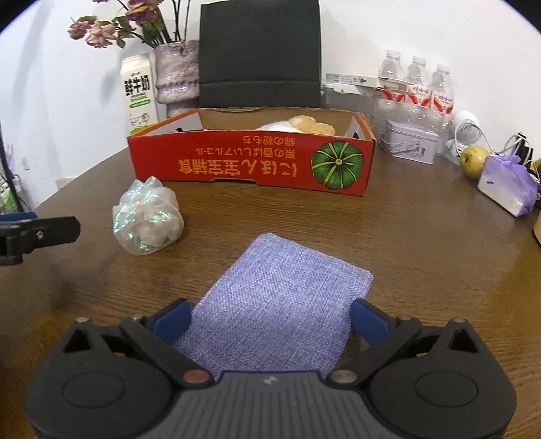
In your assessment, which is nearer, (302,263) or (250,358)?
(250,358)

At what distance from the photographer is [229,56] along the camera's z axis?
0.398 meters

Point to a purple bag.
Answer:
(507, 186)

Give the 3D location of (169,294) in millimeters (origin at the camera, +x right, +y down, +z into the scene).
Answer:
(-74, 37, 170)

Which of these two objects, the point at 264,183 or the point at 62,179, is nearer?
the point at 264,183

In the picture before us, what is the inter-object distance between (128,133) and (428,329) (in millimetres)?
883

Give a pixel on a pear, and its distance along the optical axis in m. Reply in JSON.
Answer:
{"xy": [473, 160], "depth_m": 0.334}

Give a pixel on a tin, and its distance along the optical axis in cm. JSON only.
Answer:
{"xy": [411, 142], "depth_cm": 39.2}

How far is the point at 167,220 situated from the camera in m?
0.193

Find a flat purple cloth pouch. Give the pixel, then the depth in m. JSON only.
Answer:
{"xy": [281, 297], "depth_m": 0.163}

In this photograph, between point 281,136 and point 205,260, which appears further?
point 281,136

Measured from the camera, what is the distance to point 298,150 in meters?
0.262

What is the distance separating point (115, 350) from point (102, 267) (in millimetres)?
151

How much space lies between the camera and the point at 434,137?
375 millimetres

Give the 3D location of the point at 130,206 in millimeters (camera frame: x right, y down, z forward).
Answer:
(-111, -29, 174)

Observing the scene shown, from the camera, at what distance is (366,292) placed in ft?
0.541

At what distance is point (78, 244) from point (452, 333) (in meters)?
0.316

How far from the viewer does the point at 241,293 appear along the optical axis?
16.6 cm

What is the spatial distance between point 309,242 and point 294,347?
10.3 centimetres

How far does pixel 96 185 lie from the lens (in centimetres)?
34.6

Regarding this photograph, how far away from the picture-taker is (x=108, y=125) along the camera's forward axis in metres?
0.661
